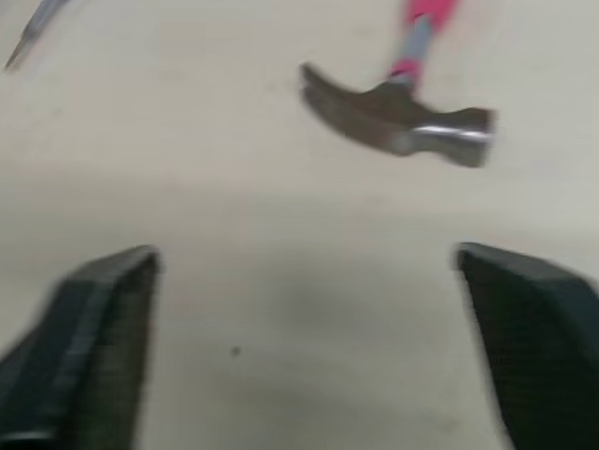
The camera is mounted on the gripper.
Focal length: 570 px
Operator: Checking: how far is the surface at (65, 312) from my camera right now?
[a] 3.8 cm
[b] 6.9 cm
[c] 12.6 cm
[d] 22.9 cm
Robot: [b] 6.9 cm
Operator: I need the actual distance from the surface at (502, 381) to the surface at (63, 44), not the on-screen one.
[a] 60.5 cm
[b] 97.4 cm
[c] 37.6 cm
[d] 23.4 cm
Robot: [d] 23.4 cm
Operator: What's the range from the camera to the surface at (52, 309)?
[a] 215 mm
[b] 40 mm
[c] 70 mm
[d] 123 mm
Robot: [c] 70 mm
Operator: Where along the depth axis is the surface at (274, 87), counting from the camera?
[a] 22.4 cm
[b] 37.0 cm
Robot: [a] 22.4 cm
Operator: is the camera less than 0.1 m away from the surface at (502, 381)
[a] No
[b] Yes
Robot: [b] Yes
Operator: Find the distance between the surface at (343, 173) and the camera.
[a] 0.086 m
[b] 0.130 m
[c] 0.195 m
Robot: [c] 0.195 m
